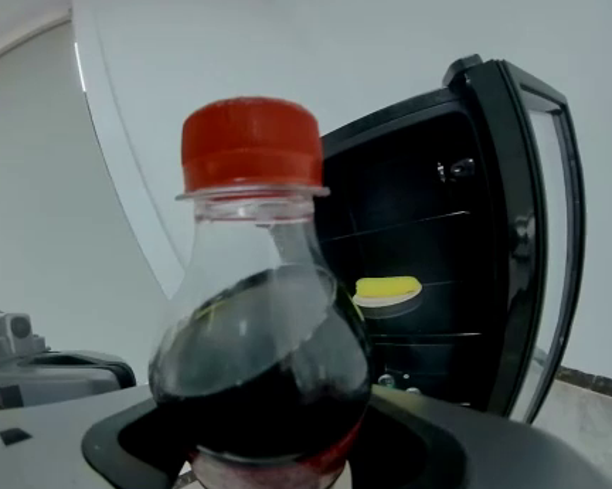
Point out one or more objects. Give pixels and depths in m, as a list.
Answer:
- drink [262, 384]: 0.061 m

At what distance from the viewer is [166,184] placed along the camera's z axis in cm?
64.5

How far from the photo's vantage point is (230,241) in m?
0.071

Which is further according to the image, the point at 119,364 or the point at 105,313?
the point at 105,313

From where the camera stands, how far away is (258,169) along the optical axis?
6.8 cm

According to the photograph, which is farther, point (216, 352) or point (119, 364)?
point (119, 364)

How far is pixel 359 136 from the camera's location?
294 millimetres

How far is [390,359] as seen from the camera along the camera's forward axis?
0.702 meters

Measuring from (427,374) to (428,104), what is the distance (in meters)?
0.794

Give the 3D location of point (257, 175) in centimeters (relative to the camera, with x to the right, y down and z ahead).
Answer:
(-1.5, -2.3, 6.8)

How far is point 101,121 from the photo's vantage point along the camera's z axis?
1.715 ft

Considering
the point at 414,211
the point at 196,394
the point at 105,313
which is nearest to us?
the point at 196,394

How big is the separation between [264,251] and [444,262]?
1.957 ft

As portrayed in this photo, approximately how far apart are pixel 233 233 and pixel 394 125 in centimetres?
29.2

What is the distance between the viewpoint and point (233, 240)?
0.234 ft

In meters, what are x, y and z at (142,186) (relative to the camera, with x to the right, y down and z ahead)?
(-0.546, -0.218, 0.605)

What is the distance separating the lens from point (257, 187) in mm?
69

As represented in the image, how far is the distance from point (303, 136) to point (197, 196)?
43mm
